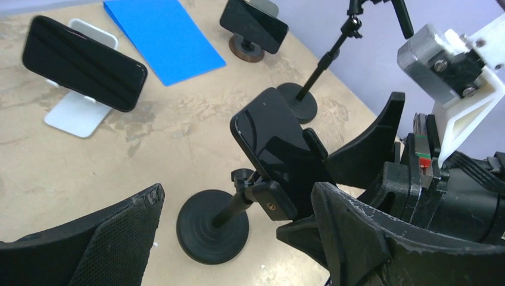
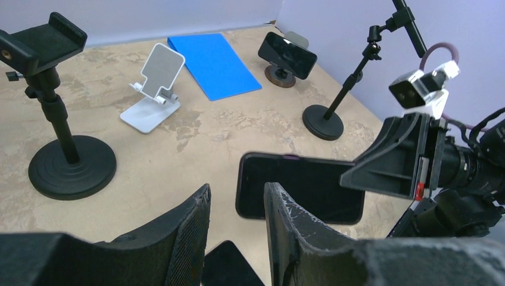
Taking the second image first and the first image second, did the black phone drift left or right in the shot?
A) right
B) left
B
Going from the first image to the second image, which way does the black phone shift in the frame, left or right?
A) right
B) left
A
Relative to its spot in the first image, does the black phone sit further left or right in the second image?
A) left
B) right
B
